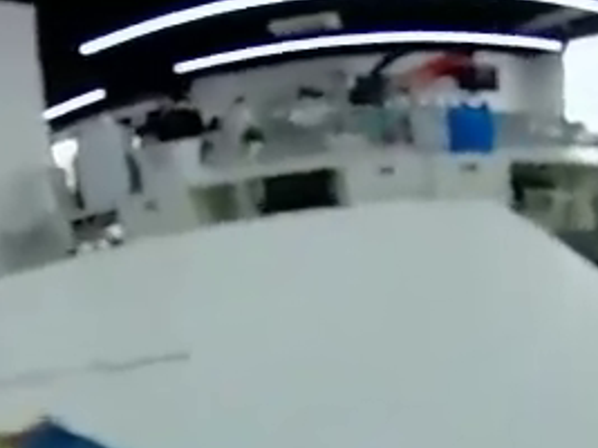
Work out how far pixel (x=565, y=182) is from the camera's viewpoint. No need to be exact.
279 centimeters
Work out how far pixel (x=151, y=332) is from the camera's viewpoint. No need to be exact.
49 centimeters
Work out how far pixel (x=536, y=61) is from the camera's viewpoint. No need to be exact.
603 centimeters
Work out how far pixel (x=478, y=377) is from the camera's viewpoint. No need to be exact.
31 centimeters
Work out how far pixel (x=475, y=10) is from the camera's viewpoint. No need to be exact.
583 centimeters
